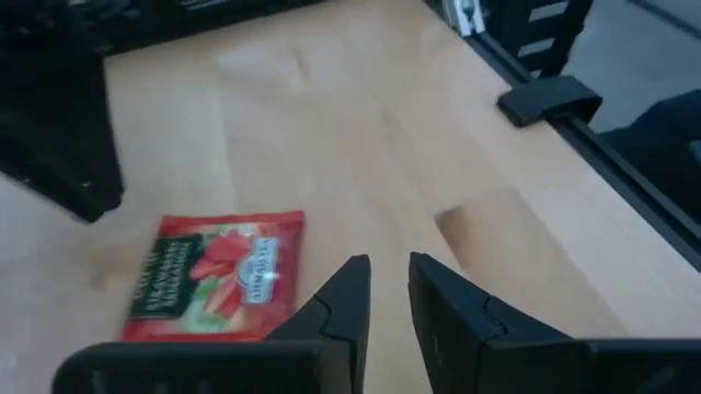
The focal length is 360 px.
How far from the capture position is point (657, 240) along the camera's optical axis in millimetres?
160

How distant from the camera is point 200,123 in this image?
0.24 meters

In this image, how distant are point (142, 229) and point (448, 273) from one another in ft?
0.58

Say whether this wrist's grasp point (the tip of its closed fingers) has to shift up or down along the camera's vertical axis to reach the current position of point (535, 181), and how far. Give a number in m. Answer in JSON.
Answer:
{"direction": "up", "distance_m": 0.029}

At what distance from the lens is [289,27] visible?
0.31m

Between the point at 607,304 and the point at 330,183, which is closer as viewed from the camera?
the point at 607,304

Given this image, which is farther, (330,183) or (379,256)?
(330,183)

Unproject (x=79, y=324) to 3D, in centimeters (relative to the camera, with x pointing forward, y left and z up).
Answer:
(16.5, 12.9, -5.8)

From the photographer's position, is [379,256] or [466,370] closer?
[466,370]

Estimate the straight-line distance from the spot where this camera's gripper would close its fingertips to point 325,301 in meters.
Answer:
0.04

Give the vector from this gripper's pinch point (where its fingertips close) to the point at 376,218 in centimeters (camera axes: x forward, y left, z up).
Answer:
(7.4, -0.2, 1.0)

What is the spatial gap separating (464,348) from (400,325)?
8.7 cm

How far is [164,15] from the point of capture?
0.30 meters

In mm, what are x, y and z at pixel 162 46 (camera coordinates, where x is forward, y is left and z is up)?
(316, 172, 139)

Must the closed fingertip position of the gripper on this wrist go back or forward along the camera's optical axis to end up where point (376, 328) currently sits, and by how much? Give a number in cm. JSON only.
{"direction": "forward", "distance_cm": 4.0}

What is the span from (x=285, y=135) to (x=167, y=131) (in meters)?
0.09

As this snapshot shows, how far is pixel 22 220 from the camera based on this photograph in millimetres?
208

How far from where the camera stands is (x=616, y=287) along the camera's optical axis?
5.91 inches

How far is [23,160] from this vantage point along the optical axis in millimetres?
148

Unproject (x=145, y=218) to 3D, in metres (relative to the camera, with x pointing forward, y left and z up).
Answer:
(0.199, 0.118, -0.010)

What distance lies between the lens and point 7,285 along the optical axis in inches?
7.16

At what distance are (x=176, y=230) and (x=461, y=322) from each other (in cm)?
17.0

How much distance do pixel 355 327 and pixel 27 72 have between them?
0.513 feet

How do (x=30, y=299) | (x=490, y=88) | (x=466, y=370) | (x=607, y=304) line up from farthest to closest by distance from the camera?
(x=490, y=88) > (x=30, y=299) > (x=607, y=304) > (x=466, y=370)

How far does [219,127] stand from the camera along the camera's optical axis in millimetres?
240

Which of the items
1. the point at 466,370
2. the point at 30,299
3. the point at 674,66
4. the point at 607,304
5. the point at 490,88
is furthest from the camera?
the point at 674,66

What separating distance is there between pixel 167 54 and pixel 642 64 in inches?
71.23
